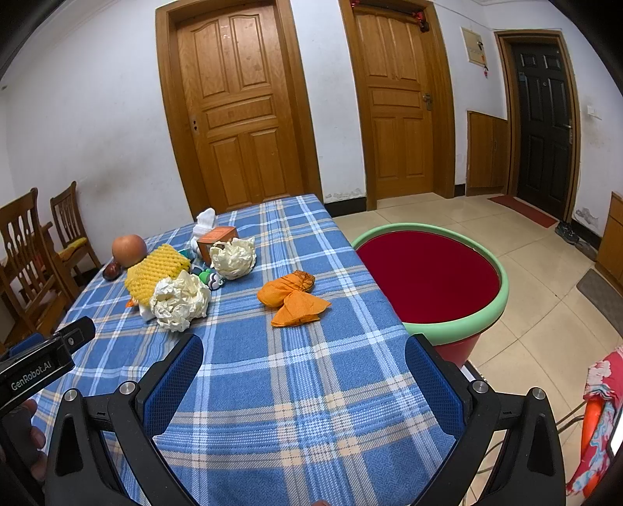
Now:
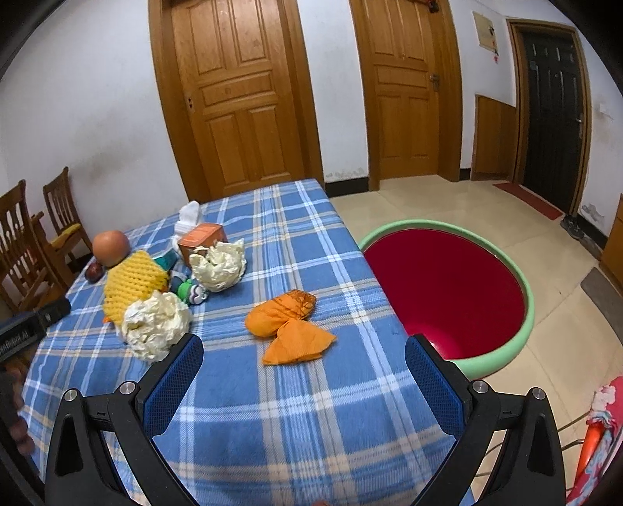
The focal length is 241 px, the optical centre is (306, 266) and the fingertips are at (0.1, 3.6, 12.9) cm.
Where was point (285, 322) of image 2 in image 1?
[290, 293]
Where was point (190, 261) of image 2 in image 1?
[210, 252]
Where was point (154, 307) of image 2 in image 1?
[180, 284]
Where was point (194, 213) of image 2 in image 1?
[211, 219]
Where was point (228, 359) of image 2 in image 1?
[241, 327]
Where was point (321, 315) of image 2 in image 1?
[319, 291]
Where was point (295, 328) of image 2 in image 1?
[298, 297]
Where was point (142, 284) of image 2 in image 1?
[168, 269]
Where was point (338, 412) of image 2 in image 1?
[334, 358]
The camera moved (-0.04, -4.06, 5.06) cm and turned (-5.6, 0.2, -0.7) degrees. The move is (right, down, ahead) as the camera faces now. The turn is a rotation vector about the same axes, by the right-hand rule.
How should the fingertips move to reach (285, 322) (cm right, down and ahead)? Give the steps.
Same point in image 1: (290, 293)
Lens distortion: small
Corrected for the turn = (290, 293) rotated by (5.6, -0.2, 0.7) degrees = (289, 269)
Shift in y = 269 - 322 = -53 px
Pixels from centre = 269 - 266 = 3 px
Depth = (focal length · move down - pixels from centre · move ahead) / shift = (241 · (-4.06) - 3 · 5.06) / (-53) = (-978.46 - 15.18) / (-53) = -993.64 / (-53) = 18.7 cm
Right of the camera ≈ -1.6 cm
Down from the camera ≈ 4.5 cm
From the fingertips = (right, down, depth) - fingertips = (-1.6, 4.5, 18.7) - (0.1, 3.6, 12.9) = (-1.7, 0.9, 5.8) cm
Between the fingers? no
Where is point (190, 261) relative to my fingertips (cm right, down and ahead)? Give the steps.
Same point in image 1: (210, 252)
Lens distortion: small
Corrected for the turn = (210, 252) rotated by (5.6, -0.2, 0.7) degrees = (208, 227)
Shift in y = 227 - 261 = -34 px
Pixels from centre = 227 - 266 = -39 px
Depth = (focal length · move down - pixels from centre · move ahead) / shift = (241 · (-4.06) - (-39) · 5.06) / (-34) = (-978.46 - (-197.34)) / (-34) = -781.12 / (-34) = 23.0 cm
Right of the camera ≈ -12.0 cm
Down from the camera ≈ -0.5 cm
From the fingertips = (right, down, depth) - fingertips = (-12.0, -0.5, 23.0) - (0.1, 3.6, 12.9) = (-12.1, -4.1, 10.1) cm
Between the fingers? no
